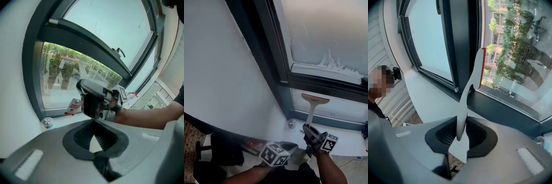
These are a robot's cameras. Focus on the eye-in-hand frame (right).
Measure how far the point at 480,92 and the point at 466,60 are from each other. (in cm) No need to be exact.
About 23 centimetres.
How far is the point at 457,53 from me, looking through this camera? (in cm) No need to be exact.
About 18 centimetres.
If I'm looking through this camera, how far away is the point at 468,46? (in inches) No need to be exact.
About 6 inches.
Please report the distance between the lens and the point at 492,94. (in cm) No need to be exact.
About 32 centimetres.
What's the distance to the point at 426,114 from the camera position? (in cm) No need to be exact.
About 33 centimetres.
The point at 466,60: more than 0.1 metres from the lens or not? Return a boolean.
True
